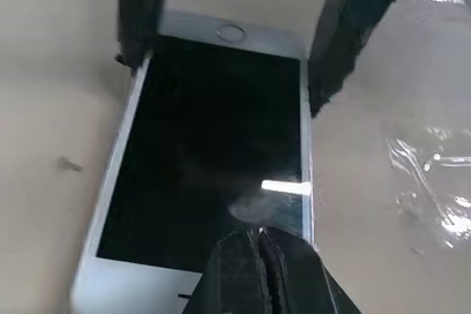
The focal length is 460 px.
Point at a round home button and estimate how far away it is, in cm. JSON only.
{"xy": [231, 34], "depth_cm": 15.3}
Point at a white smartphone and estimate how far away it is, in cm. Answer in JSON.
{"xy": [210, 161], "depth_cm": 12.2}
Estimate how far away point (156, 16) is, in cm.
13.3
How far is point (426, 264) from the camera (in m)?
0.125
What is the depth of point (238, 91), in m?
0.138
